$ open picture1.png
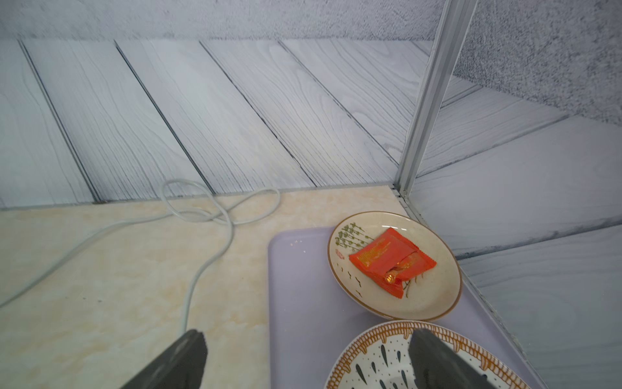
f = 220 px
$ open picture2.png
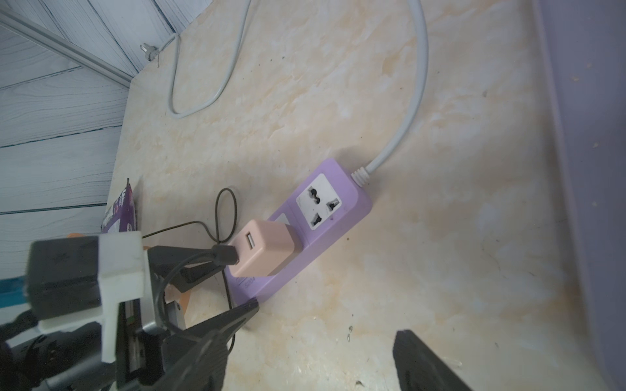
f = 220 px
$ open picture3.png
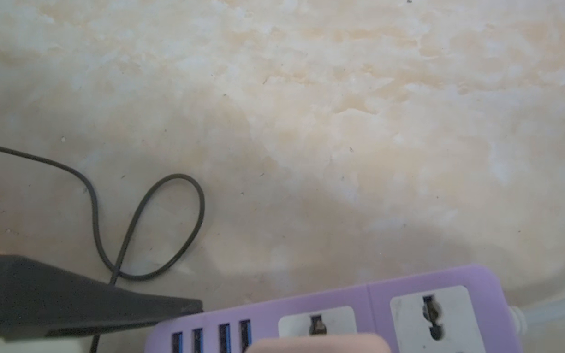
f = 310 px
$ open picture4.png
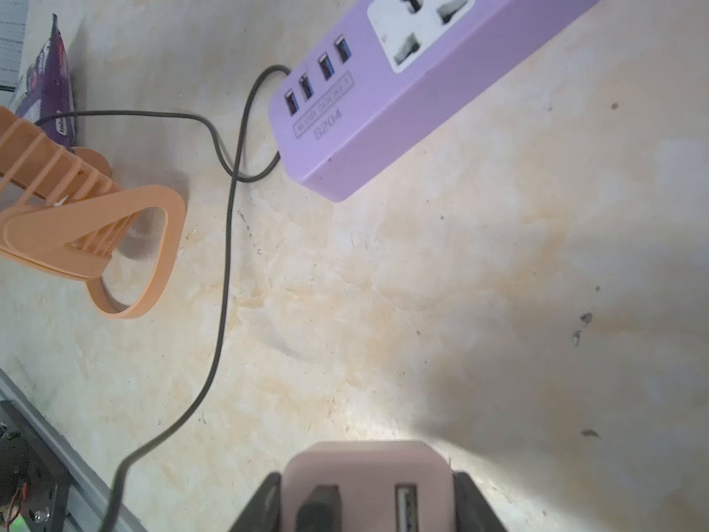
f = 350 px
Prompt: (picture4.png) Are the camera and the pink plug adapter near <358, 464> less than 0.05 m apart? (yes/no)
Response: No.

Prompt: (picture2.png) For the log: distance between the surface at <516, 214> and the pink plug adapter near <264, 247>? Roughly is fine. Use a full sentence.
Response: Taking depth into account, the surface at <516, 214> and the pink plug adapter near <264, 247> are 0.16 m apart.

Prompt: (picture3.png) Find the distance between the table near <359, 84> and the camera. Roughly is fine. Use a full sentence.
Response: In camera coordinates, the table near <359, 84> has a depth of 0.19 m.

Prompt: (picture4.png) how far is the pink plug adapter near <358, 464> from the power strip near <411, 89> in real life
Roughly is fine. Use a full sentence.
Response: Measured point to point, the power strip near <411, 89> and the pink plug adapter near <358, 464> are 0.11 m apart.

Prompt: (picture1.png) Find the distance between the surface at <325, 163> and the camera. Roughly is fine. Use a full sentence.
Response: The surface at <325, 163> appears at a camera distance of 0.45 m.

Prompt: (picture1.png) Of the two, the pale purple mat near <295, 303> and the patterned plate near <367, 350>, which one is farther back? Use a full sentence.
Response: Between the pale purple mat near <295, 303> and the patterned plate near <367, 350>, the object deeper in the scene is the pale purple mat.

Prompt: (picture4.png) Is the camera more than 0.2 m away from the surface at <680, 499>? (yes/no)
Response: No.

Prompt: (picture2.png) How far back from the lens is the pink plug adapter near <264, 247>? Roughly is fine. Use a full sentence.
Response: The camera's distance to the pink plug adapter near <264, 247> comes out to 0.16 m.

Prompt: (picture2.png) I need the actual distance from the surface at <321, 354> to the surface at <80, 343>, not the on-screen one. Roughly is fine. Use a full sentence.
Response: The surface at <321, 354> and the surface at <80, 343> are 0.18 m apart.

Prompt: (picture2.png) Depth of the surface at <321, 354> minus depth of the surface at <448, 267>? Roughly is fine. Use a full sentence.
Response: How much farther the surface at <321, 354> is than the surface at <448, 267> from the camera: 0.04 m.

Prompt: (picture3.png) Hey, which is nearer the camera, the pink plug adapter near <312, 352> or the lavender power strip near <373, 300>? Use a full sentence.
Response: Between the pink plug adapter near <312, 352> and the lavender power strip near <373, 300>, the one more in the foreground is the pink plug adapter.

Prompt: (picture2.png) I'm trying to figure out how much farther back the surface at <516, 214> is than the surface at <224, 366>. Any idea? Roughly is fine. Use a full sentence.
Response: Measured from the camera, the surface at <516, 214> sits behind the surface at <224, 366> by 0.04 m.

